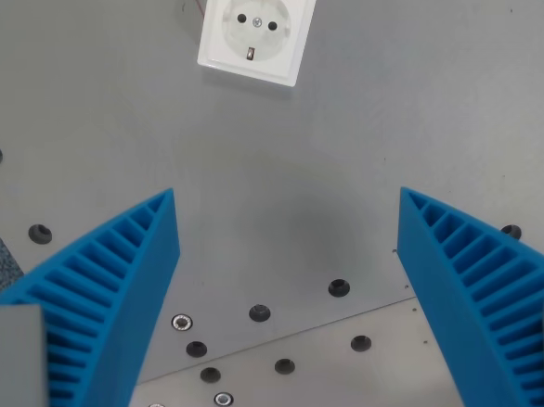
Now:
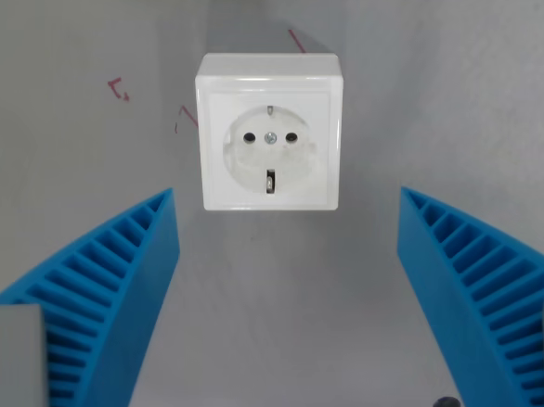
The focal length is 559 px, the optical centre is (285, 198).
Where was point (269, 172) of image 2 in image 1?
[251, 48]
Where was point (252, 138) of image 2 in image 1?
[243, 19]
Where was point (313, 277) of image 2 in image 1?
[262, 156]
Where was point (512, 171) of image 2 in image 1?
[424, 101]
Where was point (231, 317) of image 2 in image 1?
[191, 177]
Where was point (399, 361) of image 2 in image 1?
[314, 241]
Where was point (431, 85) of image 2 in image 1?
[379, 19]
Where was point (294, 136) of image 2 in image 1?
[275, 26]
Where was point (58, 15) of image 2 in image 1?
out of view
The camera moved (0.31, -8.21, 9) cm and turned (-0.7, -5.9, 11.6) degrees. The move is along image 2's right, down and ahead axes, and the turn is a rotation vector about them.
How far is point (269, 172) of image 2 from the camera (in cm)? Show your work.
In image 1: (251, 48)
Lens distortion: small
Corrected for the turn = (251, 48) rotated by (0.7, 5.9, -11.6) degrees = (278, 45)
Disparity in y = 45 - 172 = -127 px
Pixels from centre = 45 - 198 = -153 px
Depth = (focal length * move down - pixels from centre * move ahead) / disparity = (559 * (-8.21) - (-153) * 9) / (-127) = (-4589.39 - (-1377)) / (-127) = -3212.39 / (-127) = 25.3 cm
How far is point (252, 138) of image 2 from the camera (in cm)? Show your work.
In image 1: (243, 19)
Lens distortion: small
Corrected for the turn = (243, 19) rotated by (0.7, 5.9, -11.6) degrees = (264, 19)
Disparity in y = 19 - 138 = -119 px
Pixels from centre = 19 - 198 = -179 px
Depth = (focal length * move down - pixels from centre * move ahead) / disparity = (559 * (-8.21) - (-179) * 9) / (-119) = (-4589.39 - (-1611)) / (-119) = -2978.39 / (-119) = 25.0 cm
